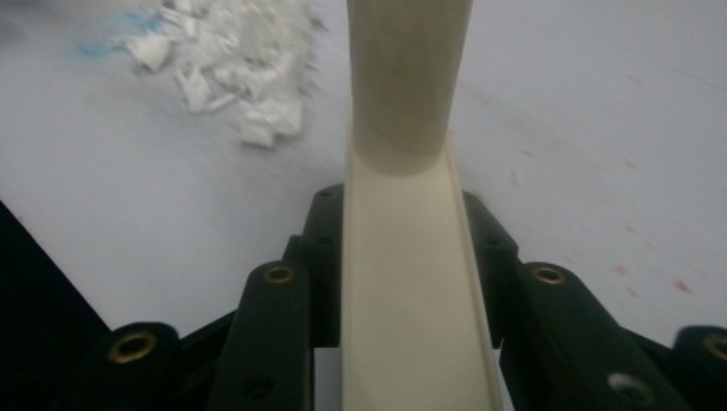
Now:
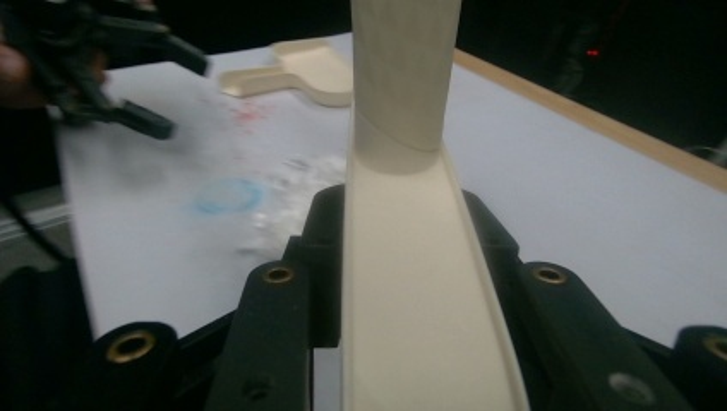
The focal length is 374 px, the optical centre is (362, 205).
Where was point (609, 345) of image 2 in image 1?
on the gripper
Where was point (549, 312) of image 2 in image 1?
on the gripper
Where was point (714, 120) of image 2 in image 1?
out of view
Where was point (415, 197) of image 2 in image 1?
moved
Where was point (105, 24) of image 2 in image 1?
out of view
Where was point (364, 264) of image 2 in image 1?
moved
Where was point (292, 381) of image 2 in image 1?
on the gripper
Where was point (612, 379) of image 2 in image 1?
on the gripper
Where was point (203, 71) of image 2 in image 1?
out of view
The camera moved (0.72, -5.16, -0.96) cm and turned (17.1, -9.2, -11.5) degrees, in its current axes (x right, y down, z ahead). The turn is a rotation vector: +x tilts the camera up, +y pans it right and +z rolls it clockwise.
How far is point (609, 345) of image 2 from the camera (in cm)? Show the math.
Match in image 1: it moves with the camera, so can't triangulate
Depth ≈ 5.5 cm
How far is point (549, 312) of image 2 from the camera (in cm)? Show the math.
Match in image 1: it moves with the camera, so can't triangulate
Depth ≈ 6.2 cm
